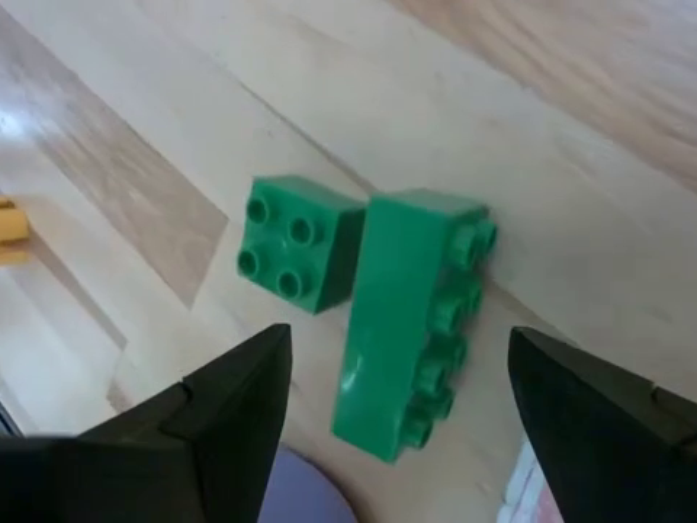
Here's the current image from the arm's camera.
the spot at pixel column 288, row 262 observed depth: 137 millimeters
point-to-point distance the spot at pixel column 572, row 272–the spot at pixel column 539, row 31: 58 millimeters
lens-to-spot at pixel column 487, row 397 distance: 133 millimeters
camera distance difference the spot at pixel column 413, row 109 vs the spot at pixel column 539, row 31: 20 millimeters
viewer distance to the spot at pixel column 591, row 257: 112 millimeters
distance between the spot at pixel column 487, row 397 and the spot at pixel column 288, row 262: 69 millimeters
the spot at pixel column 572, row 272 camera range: 115 millimeters
